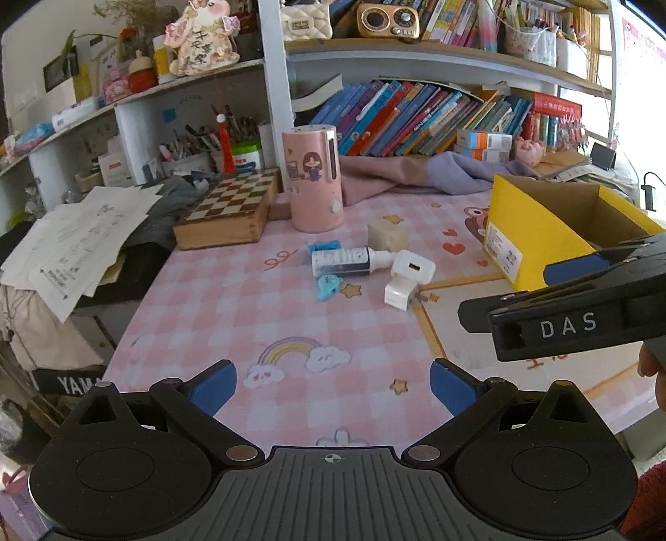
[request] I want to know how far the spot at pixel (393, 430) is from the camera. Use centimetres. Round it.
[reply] About 23 cm from the camera.
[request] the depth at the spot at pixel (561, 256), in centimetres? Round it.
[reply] Around 25 cm.
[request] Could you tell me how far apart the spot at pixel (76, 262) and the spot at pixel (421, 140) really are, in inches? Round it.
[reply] Best guess: 32 in.
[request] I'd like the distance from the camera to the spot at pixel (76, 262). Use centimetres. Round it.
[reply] 44 cm, roughly.
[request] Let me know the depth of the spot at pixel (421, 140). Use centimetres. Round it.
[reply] Roughly 69 cm from the viewpoint.
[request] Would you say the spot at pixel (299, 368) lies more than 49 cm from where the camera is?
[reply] no
